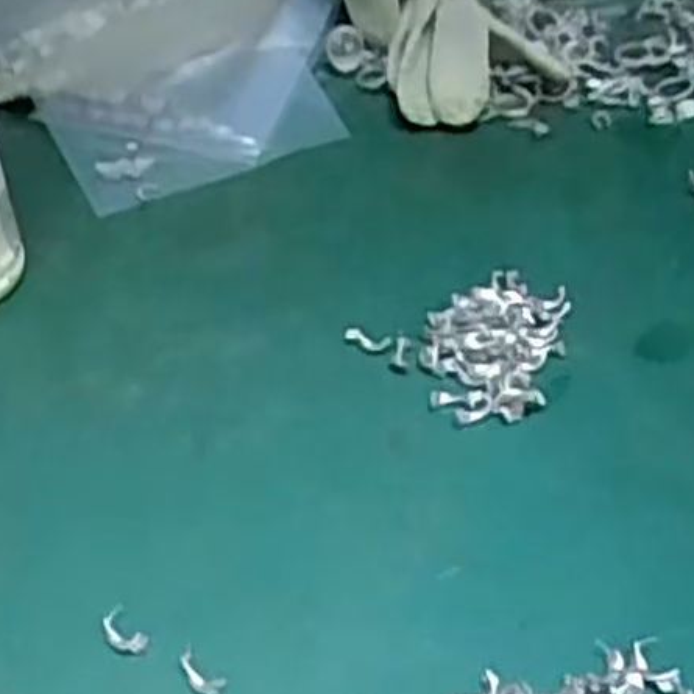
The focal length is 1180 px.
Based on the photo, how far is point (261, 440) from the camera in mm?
499

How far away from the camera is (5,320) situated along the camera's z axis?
0.56 m

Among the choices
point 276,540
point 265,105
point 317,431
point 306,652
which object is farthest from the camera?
point 265,105

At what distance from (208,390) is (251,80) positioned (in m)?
0.24

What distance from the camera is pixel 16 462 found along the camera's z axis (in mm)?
489

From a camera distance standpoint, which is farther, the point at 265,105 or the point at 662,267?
the point at 265,105

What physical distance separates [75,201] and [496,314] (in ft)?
0.80

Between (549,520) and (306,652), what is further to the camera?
(549,520)

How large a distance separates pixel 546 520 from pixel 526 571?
29mm

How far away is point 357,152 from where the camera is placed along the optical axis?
673mm

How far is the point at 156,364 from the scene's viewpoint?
1.771 feet

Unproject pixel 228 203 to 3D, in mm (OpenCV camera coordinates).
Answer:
(-64, -76, 635)

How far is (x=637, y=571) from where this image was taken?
438 mm

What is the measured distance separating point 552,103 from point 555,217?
0.373 feet

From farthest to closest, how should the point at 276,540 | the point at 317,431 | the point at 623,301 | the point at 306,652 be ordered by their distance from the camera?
the point at 623,301
the point at 317,431
the point at 276,540
the point at 306,652

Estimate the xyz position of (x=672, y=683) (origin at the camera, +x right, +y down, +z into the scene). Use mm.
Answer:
(108, 112, 398)

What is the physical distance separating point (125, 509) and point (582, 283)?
0.784 feet

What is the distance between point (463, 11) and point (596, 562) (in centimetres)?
37.1

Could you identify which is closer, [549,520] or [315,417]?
[549,520]

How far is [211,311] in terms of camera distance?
56.8cm

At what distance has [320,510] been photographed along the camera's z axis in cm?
46.9

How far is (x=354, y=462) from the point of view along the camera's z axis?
0.49 metres

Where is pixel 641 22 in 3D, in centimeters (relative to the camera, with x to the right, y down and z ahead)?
(18.1, -20.0, 76.9)
